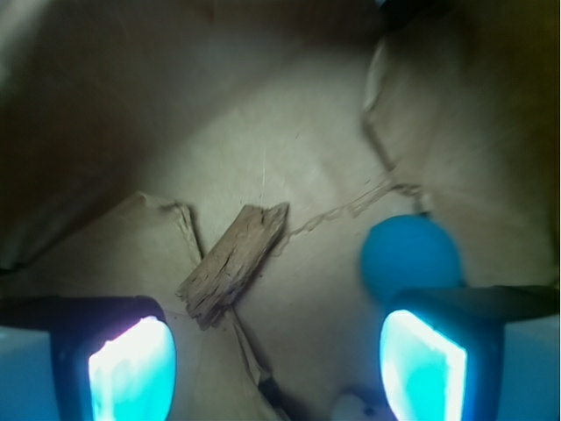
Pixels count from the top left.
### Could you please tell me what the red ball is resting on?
The ball is actually blue, and it is resting on a brown, creased, paper-like surface.

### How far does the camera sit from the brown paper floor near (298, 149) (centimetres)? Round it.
15

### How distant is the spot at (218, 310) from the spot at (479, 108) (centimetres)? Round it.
16

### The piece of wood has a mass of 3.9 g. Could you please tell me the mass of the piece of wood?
3.9 g

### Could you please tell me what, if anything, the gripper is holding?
Nothing; it appears empty.

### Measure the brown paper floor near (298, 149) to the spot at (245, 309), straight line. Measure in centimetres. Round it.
8

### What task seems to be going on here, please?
The open gripper seems to be approaching the objects on the brown surface, perhaps to pick one up.

